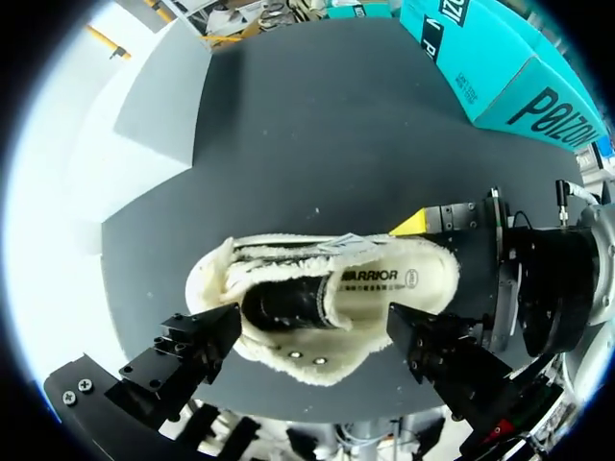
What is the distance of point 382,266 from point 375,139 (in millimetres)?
137

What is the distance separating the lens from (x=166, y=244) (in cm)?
24.3

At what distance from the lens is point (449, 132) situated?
7.21 inches

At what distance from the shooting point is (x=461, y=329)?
5.6 centimetres

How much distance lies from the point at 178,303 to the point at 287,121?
0.291m

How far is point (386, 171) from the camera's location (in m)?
0.196

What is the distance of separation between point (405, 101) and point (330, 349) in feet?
0.908

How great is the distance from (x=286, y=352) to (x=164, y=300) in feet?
0.807

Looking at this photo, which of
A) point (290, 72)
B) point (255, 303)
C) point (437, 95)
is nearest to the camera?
point (255, 303)

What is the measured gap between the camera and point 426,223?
0.140 m

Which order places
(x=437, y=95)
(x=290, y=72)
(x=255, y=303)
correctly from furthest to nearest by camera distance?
(x=290, y=72)
(x=437, y=95)
(x=255, y=303)

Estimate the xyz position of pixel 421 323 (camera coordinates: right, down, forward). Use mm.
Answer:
(44, 36, 69)

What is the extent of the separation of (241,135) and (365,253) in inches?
8.42

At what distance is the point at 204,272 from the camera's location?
0.459ft

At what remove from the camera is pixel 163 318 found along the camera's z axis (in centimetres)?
24.4

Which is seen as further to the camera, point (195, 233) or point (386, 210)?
point (195, 233)

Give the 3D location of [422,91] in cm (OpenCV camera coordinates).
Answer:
(14.5, -19.2, 18.9)

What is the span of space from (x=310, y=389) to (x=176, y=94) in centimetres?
43.7

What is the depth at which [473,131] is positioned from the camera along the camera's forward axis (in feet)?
0.577

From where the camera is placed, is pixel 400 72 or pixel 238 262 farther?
pixel 400 72

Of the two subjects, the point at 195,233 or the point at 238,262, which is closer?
the point at 238,262

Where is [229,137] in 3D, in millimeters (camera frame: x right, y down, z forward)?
(-112, -131, 231)

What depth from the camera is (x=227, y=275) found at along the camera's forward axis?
0.140 meters
